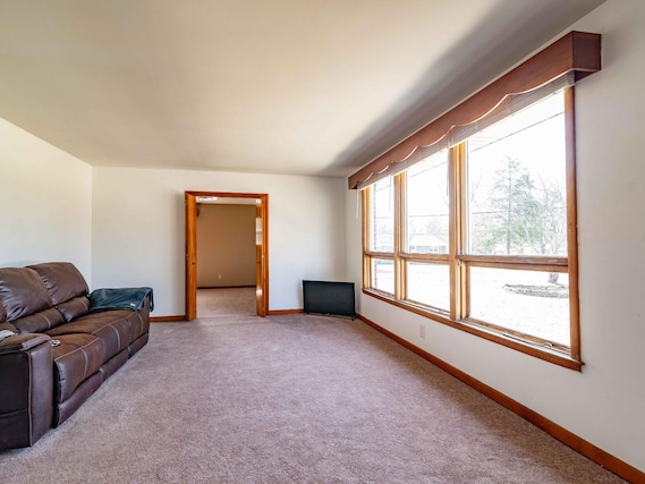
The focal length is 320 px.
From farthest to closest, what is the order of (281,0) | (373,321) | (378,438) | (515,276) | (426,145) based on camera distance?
(373,321) > (426,145) > (515,276) > (378,438) > (281,0)

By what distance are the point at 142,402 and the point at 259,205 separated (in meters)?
3.47

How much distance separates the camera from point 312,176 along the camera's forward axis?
5408 mm

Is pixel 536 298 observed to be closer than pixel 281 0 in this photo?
No

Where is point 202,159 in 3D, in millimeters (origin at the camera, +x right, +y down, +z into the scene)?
(-1642, -1127, 4314)

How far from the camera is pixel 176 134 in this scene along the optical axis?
130 inches

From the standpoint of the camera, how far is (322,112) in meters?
2.82

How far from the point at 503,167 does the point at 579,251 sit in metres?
0.87

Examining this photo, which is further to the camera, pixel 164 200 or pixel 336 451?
pixel 164 200

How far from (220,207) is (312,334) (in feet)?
18.5

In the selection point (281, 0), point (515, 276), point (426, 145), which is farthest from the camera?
point (426, 145)

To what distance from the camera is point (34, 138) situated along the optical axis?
11.1ft

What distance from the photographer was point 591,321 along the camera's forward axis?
1.71 m

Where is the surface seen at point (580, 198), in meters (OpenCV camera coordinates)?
(1.41, -0.24, 1.76)

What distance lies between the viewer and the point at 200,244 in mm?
8409

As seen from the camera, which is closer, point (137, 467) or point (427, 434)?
point (137, 467)

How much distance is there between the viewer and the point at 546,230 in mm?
2027

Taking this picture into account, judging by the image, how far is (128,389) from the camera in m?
2.52

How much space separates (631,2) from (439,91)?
3.59 ft

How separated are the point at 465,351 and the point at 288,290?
318 cm

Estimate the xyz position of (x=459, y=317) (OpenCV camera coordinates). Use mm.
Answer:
(1183, 657, 2772)

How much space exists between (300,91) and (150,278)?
3.82 metres

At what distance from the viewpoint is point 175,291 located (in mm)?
4875
